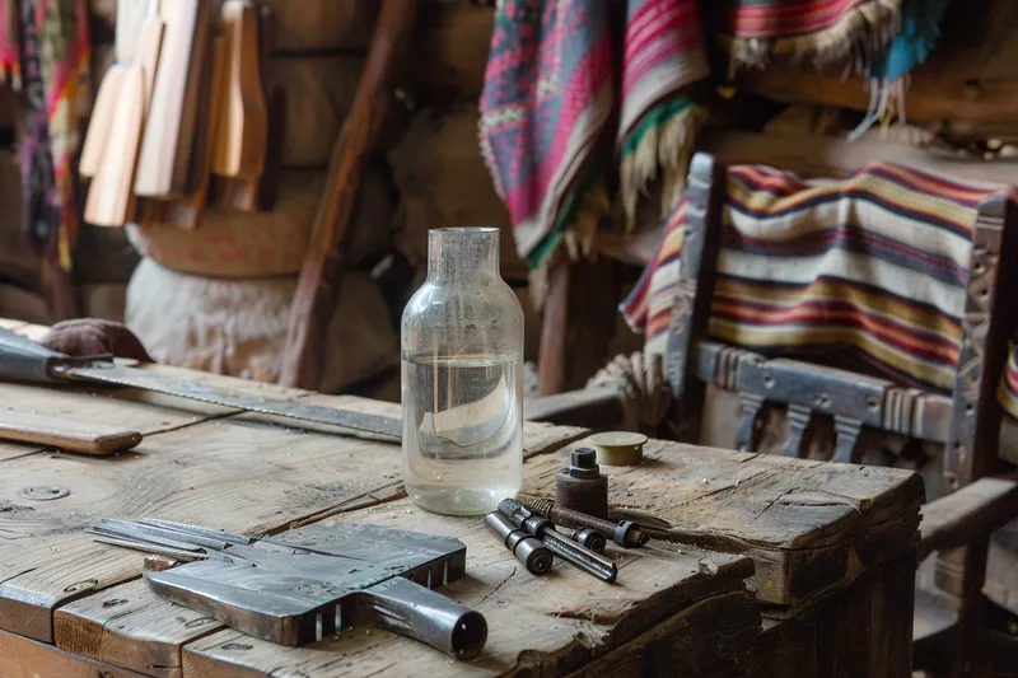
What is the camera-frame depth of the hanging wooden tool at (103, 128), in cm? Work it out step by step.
Edges: (116, 63), (85, 178)
Physical span across the view ≈ 20.0 cm
Span in pixels = sqrt((116 - 85)^2 + (178 - 63)^2) = 119 px
Focal length ≈ 2110 px
Distance from the camera = focal length * physical span / span in pixels = 2110 * 20.0 / 119 = 354.6 cm
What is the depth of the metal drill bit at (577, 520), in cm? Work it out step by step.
Edges: (526, 501), (647, 541)
Physical span across the view ≈ 9.0 cm
Span in pixels = sqrt((647 - 526)^2 + (541 - 501)^2) = 127 px
Distance from the camera = focal length * physical span / span in pixels = 2110 * 9.0 / 127 = 149.5 cm
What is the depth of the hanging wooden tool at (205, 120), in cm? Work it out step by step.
Edges: (226, 40), (177, 229)
Physical span across the view ≈ 31.6 cm
Span in pixels = sqrt((226 - 177)^2 + (229 - 40)^2) = 195 px
Distance from the camera = focal length * physical span / span in pixels = 2110 * 31.6 / 195 = 341.9 cm
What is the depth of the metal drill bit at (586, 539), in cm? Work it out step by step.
Edges: (572, 532), (605, 549)
Physical span across the view ≈ 2.5 cm
Span in pixels = sqrt((605 - 572)^2 + (549 - 532)^2) = 37 px
Distance from the camera = focal length * physical span / span in pixels = 2110 * 2.5 / 37 = 142.6 cm
